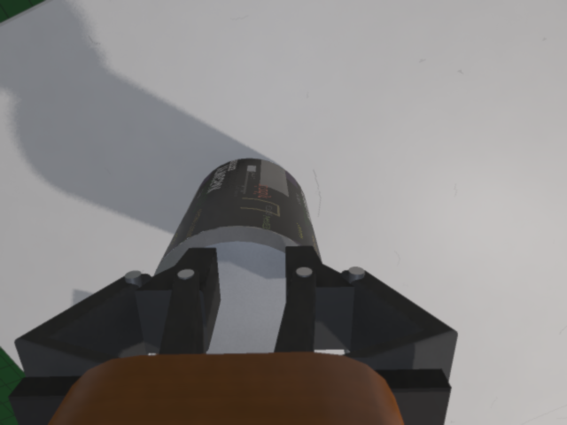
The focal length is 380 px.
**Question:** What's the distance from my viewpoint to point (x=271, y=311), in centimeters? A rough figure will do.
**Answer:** It's about 15 cm away.

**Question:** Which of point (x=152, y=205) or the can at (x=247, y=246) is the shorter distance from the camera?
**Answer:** It looks like the can at (x=247, y=246) is nearer.

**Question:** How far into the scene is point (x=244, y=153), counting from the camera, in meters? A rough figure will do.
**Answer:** It's about 0.24 m away.

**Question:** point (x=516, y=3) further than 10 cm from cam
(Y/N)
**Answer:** Y

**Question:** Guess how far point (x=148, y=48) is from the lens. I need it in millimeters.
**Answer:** About 213 mm from the camera.

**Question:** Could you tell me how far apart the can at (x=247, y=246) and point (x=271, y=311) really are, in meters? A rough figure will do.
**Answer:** 0.03 m

